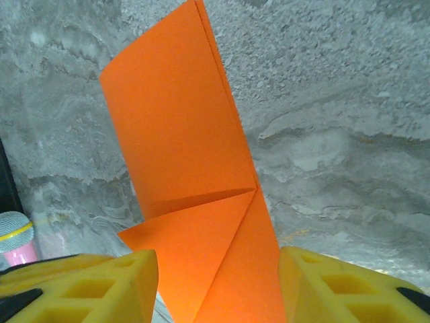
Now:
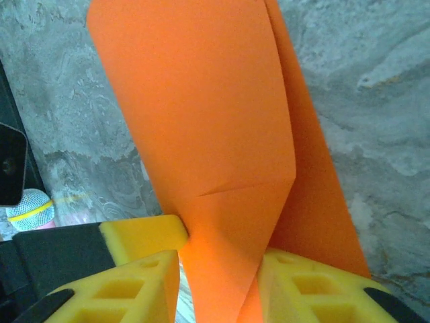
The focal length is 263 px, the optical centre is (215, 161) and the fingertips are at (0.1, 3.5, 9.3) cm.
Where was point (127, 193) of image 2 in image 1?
[117, 207]
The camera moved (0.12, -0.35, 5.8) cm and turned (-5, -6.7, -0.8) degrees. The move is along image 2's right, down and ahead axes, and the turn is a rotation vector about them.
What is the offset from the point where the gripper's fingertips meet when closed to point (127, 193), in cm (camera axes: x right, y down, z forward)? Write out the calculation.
In image 1: (117, 207)
Lens distortion: small
With the camera's turn undone = (117, 207) rotated by (5, 6.7, 0.8) degrees = (151, 181)
Parallax in x = 151 - 127 = 24 px
Pixels from centre = 151 - 215 = -64 px
Depth = (focal length · move right - pixels from centre · move ahead) / parallax = (263 · 0.12 - (-64) · 5.8) / 24 = (31.56 - (-371.2)) / 24 = 402.76 / 24 = 16.8 cm
Right of the camera = (x - centre x) · depth / focal length = (127 - 215) · 16.8 / 263 = -5.6 cm
Down from the camera = (y - centre y) · depth / focal length = (193 - 161) · 16.8 / 263 = 2.0 cm
From the fingertips = (right, down, depth) - fingertips = (-5.6, 2.0, 16.8) - (0.1, 3.5, 9.3) = (-5.7, -1.5, 7.5) cm
Between the fingers? no
